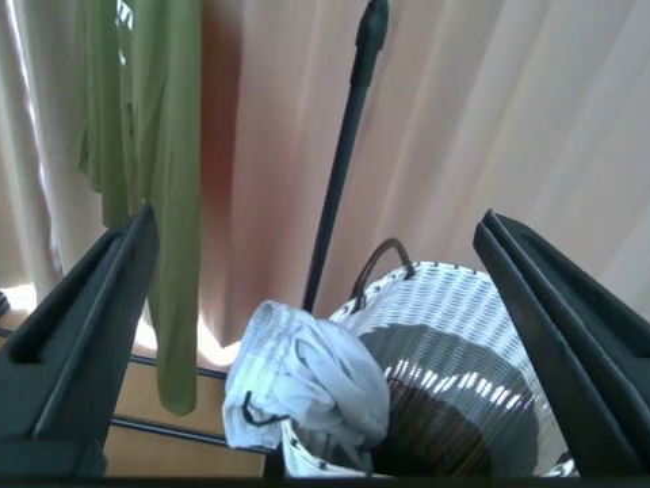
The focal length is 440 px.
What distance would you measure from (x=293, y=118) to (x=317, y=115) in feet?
0.14

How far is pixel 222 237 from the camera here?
2.966ft

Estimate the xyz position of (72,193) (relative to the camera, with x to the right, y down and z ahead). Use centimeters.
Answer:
(-52.1, -10.5, 86.5)

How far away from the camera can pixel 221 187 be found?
0.83 meters

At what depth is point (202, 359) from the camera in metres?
1.00

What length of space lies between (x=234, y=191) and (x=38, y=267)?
1.721 feet

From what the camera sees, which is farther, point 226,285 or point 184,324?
point 226,285

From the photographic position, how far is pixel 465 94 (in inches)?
31.81

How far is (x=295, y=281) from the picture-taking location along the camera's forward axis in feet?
3.27

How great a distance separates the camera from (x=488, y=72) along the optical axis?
78.5cm

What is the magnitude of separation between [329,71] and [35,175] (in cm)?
61.2

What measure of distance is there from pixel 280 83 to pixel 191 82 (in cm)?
33.2

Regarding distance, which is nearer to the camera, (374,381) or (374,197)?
(374,381)

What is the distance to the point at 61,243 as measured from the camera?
94.4 cm

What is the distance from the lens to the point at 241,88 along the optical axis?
28.56 inches

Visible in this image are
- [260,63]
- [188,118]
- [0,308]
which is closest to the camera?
[188,118]

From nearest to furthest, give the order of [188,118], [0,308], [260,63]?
[188,118] < [260,63] < [0,308]

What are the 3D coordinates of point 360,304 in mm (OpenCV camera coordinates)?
(49, 84, 625)

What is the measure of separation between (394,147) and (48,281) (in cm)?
84.9

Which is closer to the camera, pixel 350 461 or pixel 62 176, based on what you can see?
pixel 350 461

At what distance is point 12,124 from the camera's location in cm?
74.6

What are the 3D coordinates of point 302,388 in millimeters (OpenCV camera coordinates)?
(-25, 155, 471)

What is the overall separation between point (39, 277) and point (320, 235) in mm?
736
